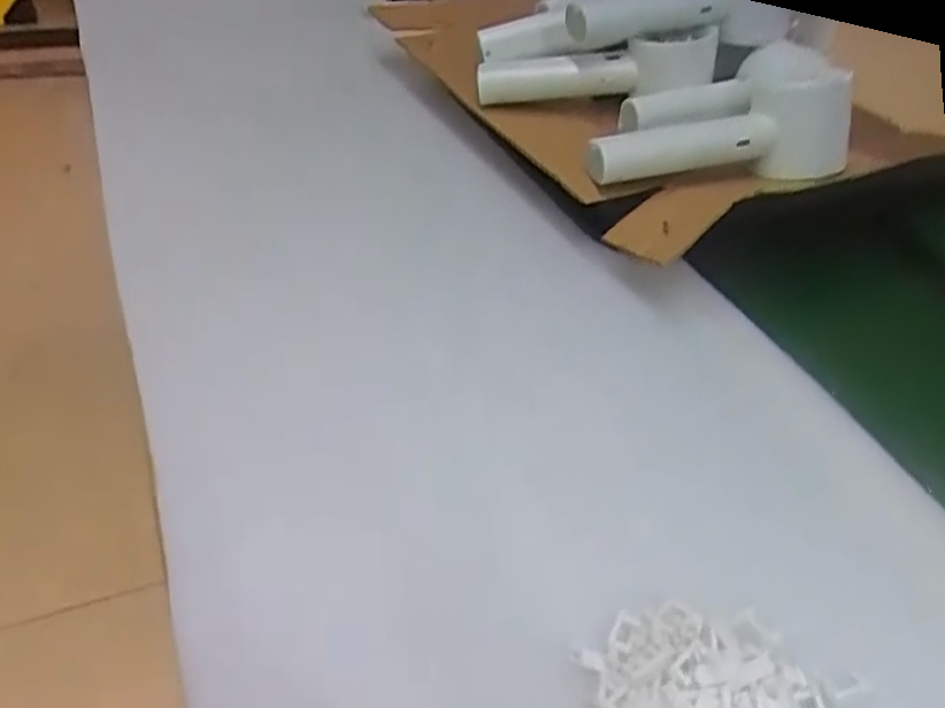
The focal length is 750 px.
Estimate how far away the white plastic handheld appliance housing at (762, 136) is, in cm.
46.5
